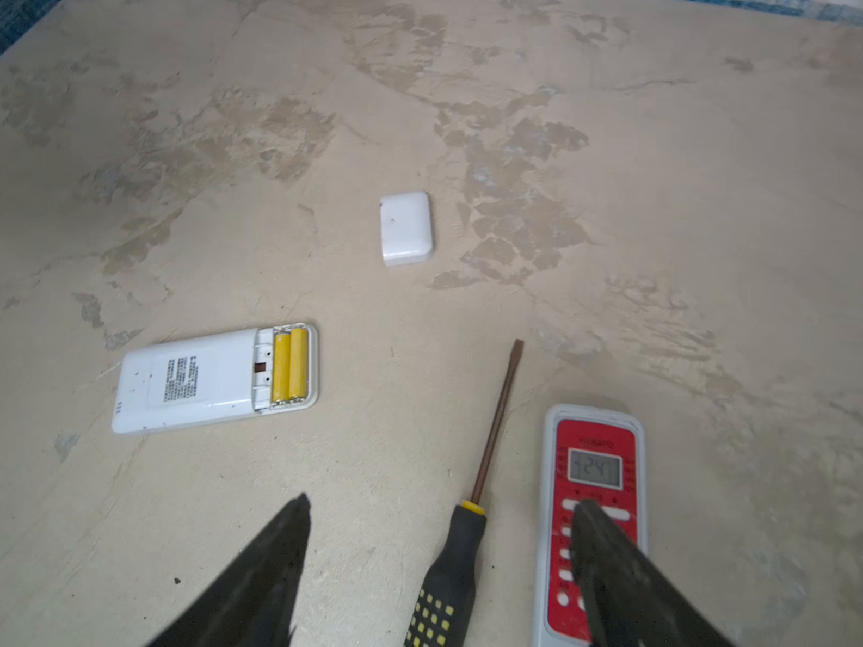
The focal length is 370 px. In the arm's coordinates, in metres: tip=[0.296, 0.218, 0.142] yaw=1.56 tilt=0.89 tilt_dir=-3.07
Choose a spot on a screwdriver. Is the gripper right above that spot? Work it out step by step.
Screwdriver: at (450, 577)
Where the gripper would land: (457, 508)
Error right in the image ≈ -0.004 m
Error up in the image ≈ -0.029 m
Image right, in the arm's axes = (cos(yaw), sin(yaw)) = (cos(1.56), sin(1.56)) = (0.011, 1.000)
Image up, in the arm's axes = (-sin(yaw), cos(yaw)) = (-1.000, 0.011)
Move = error right · image right + error up · image up = -0.004 · (0.011, 1.000) + (-0.029) · (-1.000, 0.011) = (0.029, -0.004) m
Target = tip + move = (0.296, 0.218) + (0.029, -0.004) = (0.325, 0.214) m
Distance to move = √(0.029² + (-0.004)²) = 0.029 m
Lined up (within 0.02 m)? 0.029 ≥ 0.02, so no
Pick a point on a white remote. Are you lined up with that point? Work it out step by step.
White remote: at (195, 378)
Where the gripper would land: (457, 508)
Error right in the image ≈ -0.166 m
Error up in the image ≈ 0.070 m
Image right, in the arm's axes = (cos(yaw), sin(yaw)) = (cos(1.56), sin(1.56)) = (0.011, 1.000)
Image up, in the arm's axes = (-sin(yaw), cos(yaw)) = (-1.000, 0.011)
Move = error right · image right + error up · image up = -0.166 · (0.011, 1.000) + 0.070 · (-1.000, 0.011) = (-0.072, -0.165) m
Target = tip + move = (0.296, 0.218) + (-0.072, -0.165) = (0.224, 0.053) m
Distance to move = √((-0.072)² + (-0.165)²) = 0.180 m
Lined up (within 0.02 m)? 0.180 ≥ 0.02, so no
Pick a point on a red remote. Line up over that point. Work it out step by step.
Red remote: at (594, 469)
Where the gripper would land: (457, 508)
Error right in the image ≈ 0.075 m
Error up in the image ≈ 0.018 m
Image right, in the arm's axes = (cos(yaw), sin(yaw)) = (cos(1.56), sin(1.56)) = (0.011, 1.000)
Image up, in the arm's axes = (-sin(yaw), cos(yaw)) = (-1.000, 0.011)
Move = error right · image right + error up · image up = 0.075 · (0.011, 1.000) + 0.018 · (-1.000, 0.011) = (-0.017, 0.075) m
Target = tip + move = (0.296, 0.218) + (-0.017, 0.075) = (0.279, 0.293) m
Distance to move = √((-0.017)² + 0.075²) = 0.077 m
Already lined up (within 0.02 m)? 0.077 ≥ 0.02, so no
